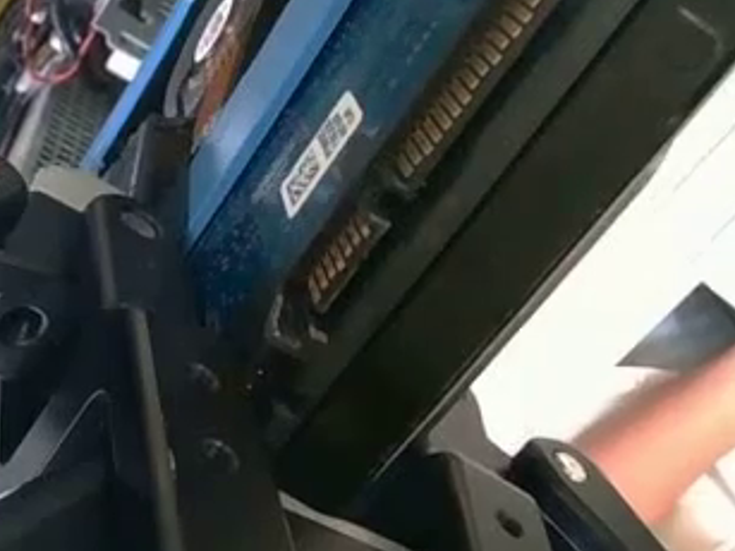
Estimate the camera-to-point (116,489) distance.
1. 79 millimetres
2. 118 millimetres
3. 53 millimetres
1
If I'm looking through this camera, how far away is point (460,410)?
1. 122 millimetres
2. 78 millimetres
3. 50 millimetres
1
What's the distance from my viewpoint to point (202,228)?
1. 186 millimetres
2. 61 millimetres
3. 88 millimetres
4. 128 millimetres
4
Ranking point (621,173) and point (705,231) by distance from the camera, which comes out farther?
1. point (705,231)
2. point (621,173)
1
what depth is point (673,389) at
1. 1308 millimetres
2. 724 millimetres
2
